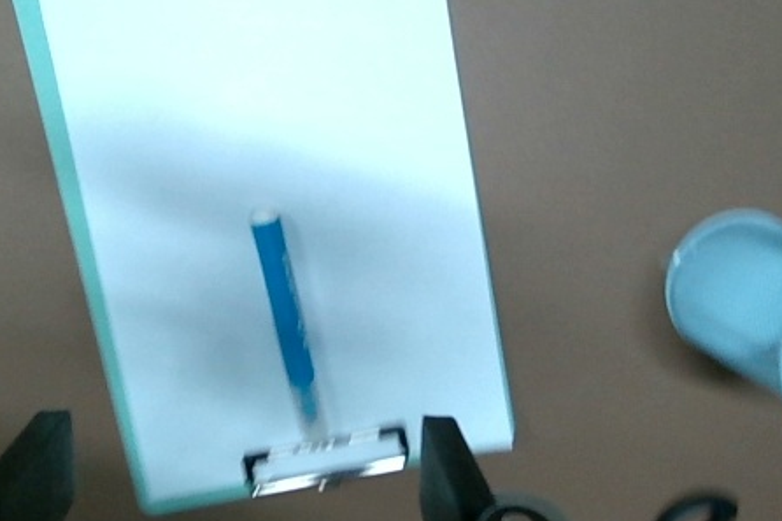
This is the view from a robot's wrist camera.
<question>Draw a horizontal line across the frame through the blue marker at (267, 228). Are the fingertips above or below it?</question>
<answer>Below</answer>
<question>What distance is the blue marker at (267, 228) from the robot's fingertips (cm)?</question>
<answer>Approx. 20.5 centimetres</answer>
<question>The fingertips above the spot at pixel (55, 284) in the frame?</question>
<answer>No</answer>
